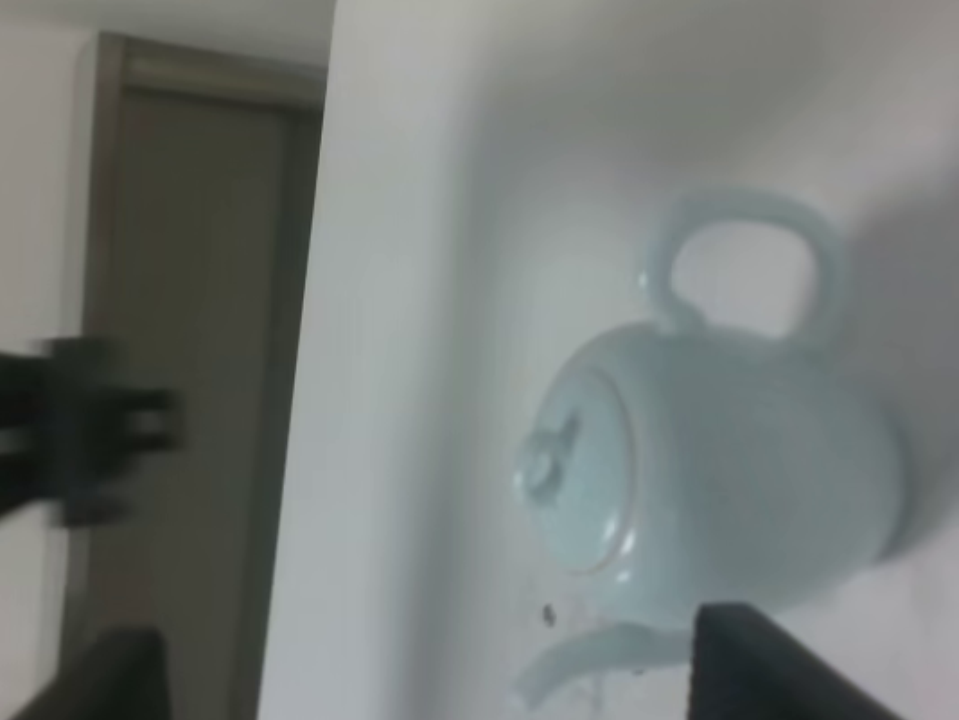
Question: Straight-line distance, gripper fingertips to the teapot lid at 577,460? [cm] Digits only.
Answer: 12.1

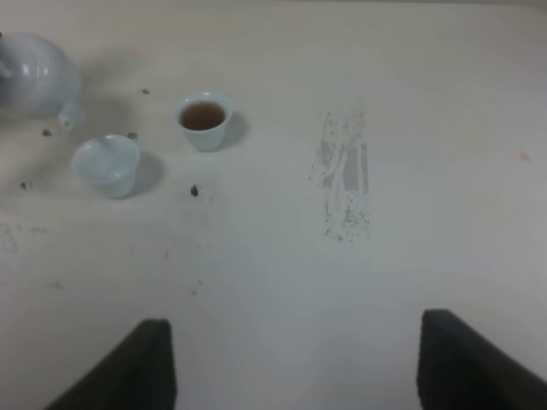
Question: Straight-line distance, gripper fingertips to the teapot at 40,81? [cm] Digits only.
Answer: 37.2

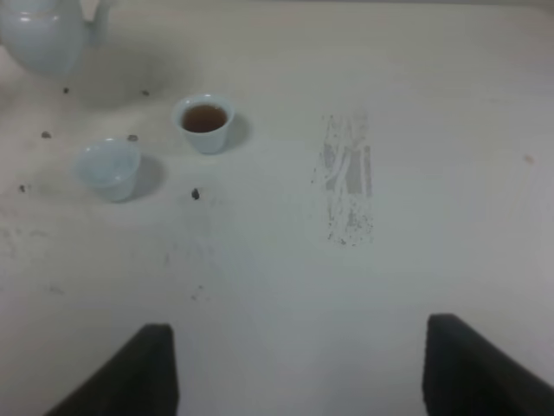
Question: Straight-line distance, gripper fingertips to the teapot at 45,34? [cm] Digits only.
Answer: 37.5

